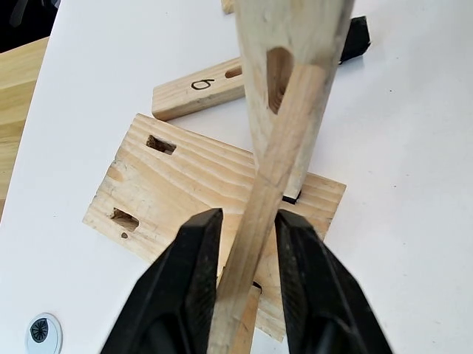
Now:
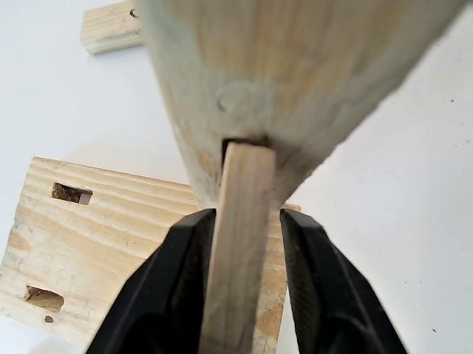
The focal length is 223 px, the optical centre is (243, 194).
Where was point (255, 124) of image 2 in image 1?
moved
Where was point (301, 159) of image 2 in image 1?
moved
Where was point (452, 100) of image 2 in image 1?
out of view
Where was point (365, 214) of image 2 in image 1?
[449, 253]
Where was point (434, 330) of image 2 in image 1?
out of view
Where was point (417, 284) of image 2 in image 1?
out of view
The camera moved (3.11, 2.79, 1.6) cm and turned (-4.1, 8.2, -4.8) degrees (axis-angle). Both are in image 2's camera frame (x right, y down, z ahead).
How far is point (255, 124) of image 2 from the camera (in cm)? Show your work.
Match in image 1: it moved, so can't triangulate
Depth by eye ~ 6.7 cm
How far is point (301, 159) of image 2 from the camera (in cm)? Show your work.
Match in image 1: it moved, so can't triangulate
Depth by eye ~ 8.0 cm
